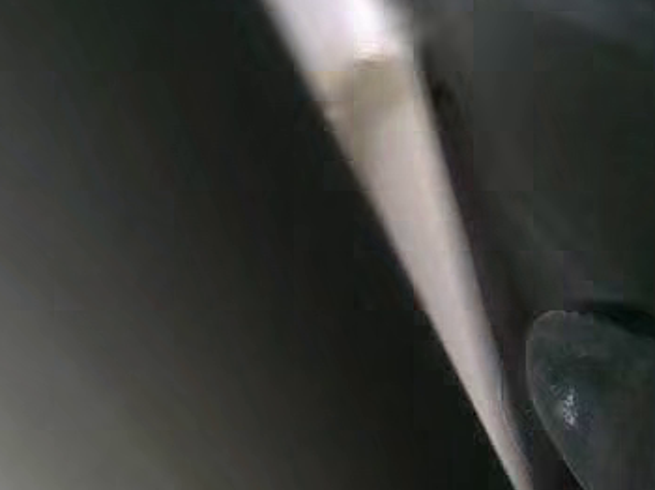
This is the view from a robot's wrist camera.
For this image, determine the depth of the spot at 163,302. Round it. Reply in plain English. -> The spot at 163,302 has a depth from the camera of 7 centimeters.
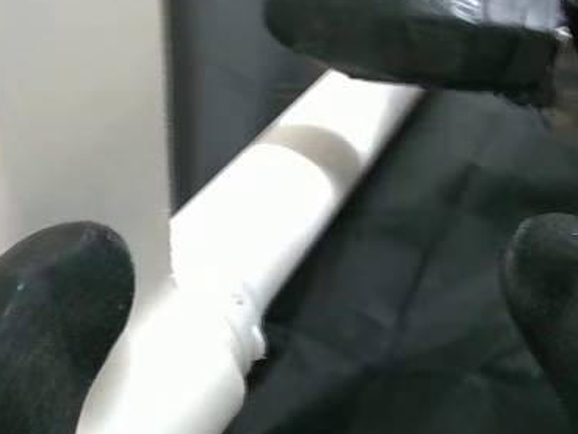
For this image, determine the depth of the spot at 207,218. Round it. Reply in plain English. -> The spot at 207,218 has a depth from the camera of 16 centimeters.
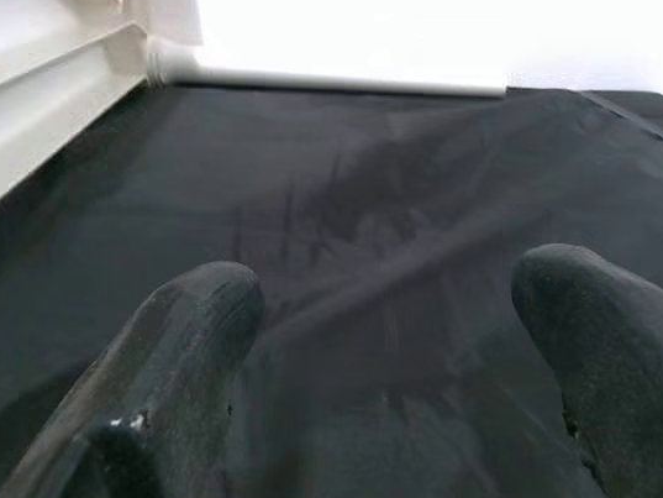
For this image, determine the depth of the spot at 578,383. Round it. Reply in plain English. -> The spot at 578,383 has a depth from the camera of 8 centimeters.
